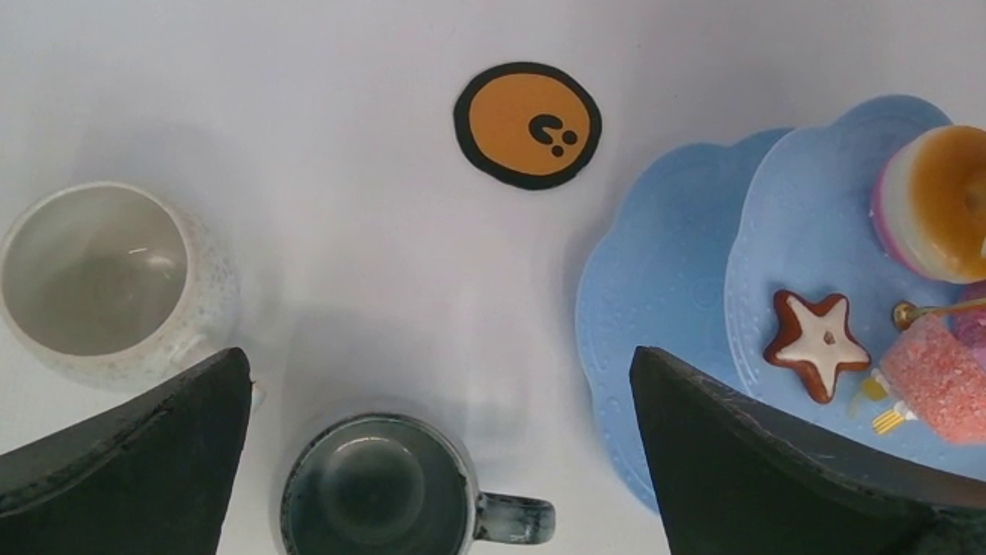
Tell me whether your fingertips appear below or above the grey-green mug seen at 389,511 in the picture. above
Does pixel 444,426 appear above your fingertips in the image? no
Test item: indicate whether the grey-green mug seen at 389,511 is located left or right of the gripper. left
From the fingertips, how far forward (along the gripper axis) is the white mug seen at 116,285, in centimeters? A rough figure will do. 13
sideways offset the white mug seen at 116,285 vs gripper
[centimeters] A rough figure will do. 17 left
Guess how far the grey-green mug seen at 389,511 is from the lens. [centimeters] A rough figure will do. 34
